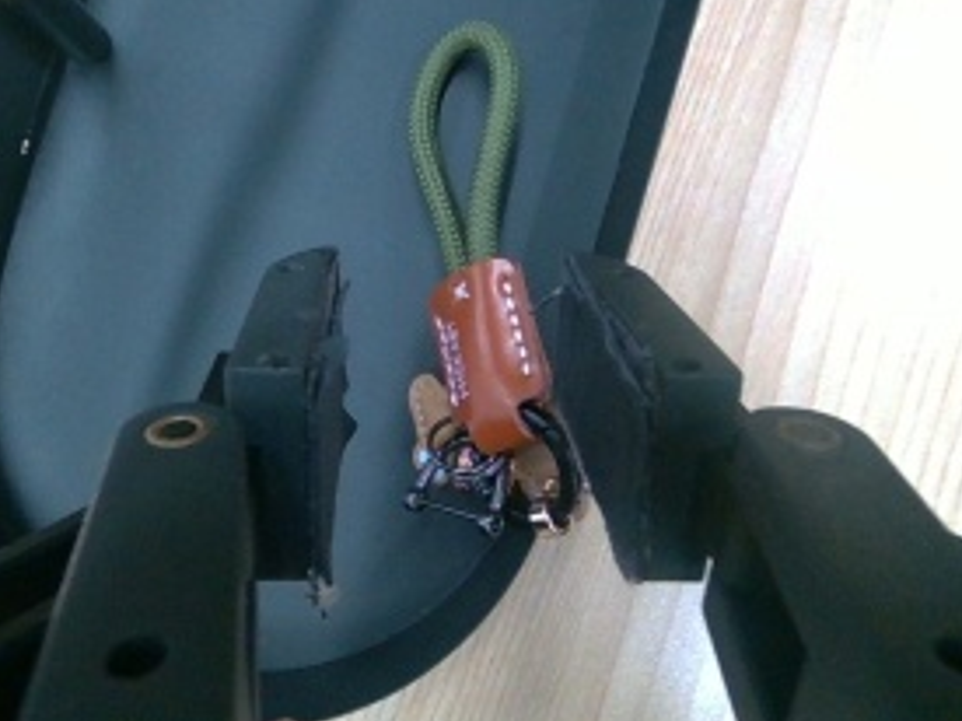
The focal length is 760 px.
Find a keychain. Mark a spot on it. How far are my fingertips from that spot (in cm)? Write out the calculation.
Where the fingertips would meet: pixel (436, 293), depth ≈ 10.8 cm
Keychain: pixel (484, 341), depth ≈ 16.4 cm
Ahead = object depth - fingertip depth = 16.4 - 10.8 = 5.6 cm
Right of the fingertips ≈ 1.3 cm
Down from the fingertips ≈ 0.8 cm
Total distance = sqrt(ahead^2 + right^2 + down^2) = sqrt(5.6^2 + 1.3^2 + 0.8^2) = 5.8 cm
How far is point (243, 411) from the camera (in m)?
0.079
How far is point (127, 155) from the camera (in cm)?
19.9
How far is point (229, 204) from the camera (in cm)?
19.9
